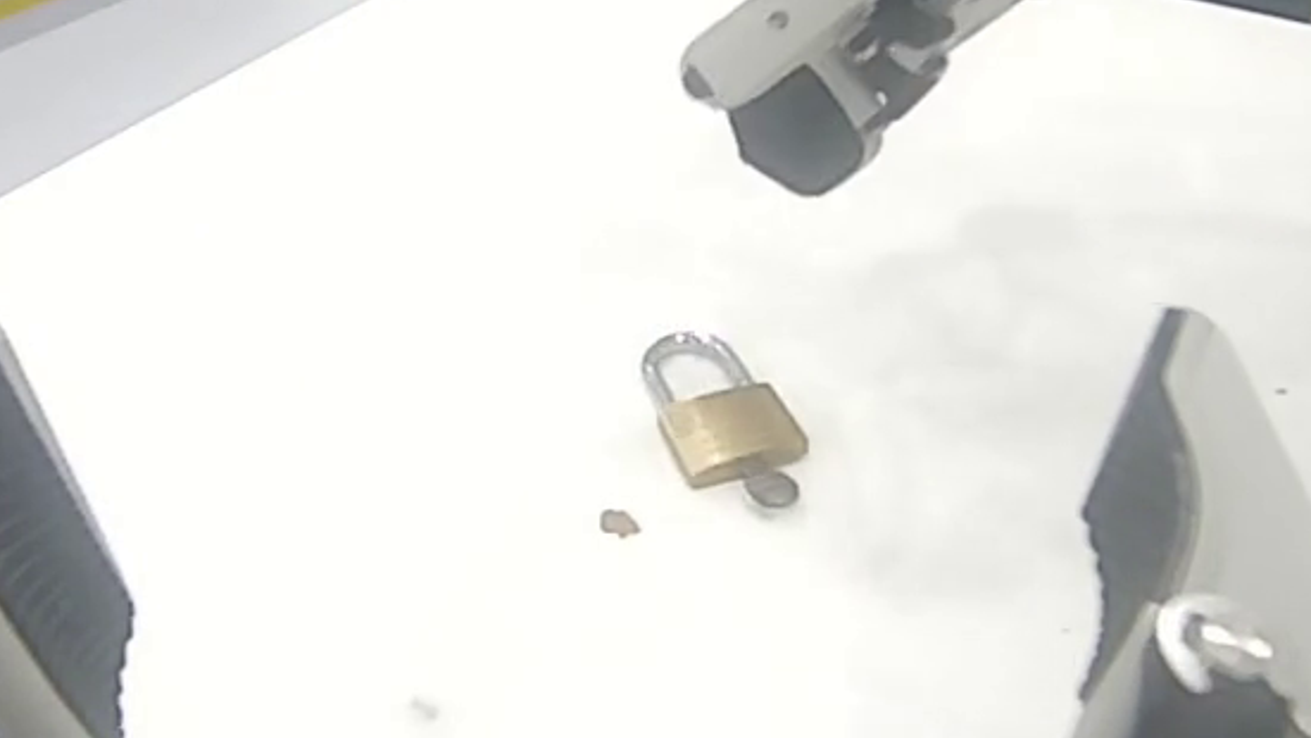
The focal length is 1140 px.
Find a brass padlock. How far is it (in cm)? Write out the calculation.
Pixel: (731, 434)
Opposite edges: (673, 456), (774, 388)
Span in the image = √((774 - 673)² + (456 - 388)²) = 122 px
Real span ≈ 4.5 cm
Depth = focal length · real span / span in the image = 1140 · 4.5 / 122 = 42.0 cm
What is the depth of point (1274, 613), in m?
0.09
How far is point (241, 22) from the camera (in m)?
2.13
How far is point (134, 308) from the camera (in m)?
0.46
